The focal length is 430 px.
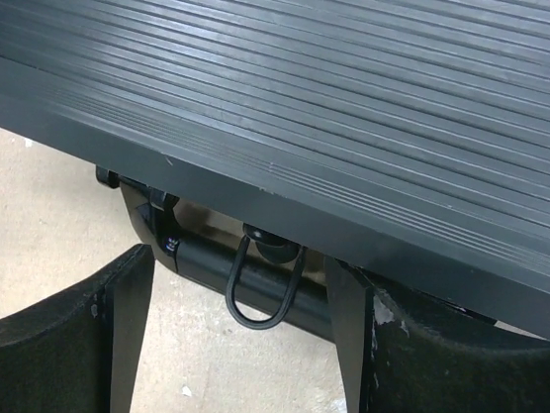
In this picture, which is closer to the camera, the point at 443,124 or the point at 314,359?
the point at 443,124

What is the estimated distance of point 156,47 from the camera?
106 millimetres

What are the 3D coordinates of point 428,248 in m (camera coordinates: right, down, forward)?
(0.034, 0.009, 0.097)

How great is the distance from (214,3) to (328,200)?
54mm

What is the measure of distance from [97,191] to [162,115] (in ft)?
0.450

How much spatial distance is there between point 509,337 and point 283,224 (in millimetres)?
54

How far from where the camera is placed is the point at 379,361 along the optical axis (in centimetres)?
9.4

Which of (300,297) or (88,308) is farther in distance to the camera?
(300,297)

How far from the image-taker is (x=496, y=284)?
0.315 feet

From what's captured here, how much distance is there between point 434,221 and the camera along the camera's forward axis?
0.096 meters

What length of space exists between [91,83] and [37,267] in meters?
0.172

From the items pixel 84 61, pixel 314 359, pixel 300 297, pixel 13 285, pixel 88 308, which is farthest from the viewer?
pixel 13 285

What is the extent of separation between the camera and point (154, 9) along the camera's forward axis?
10.5cm

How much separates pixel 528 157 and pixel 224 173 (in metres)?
0.066

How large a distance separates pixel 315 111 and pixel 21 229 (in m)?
0.215

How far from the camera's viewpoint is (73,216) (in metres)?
0.231

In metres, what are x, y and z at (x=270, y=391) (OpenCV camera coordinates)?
(-0.003, 0.093, 0.215)

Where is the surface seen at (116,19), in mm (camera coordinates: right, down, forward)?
(-41, -48, 108)

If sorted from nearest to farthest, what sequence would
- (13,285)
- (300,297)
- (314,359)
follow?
(300,297) < (314,359) < (13,285)

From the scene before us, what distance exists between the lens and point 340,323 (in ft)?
0.416

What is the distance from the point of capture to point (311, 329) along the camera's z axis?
18.6 centimetres

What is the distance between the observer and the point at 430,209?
96 mm
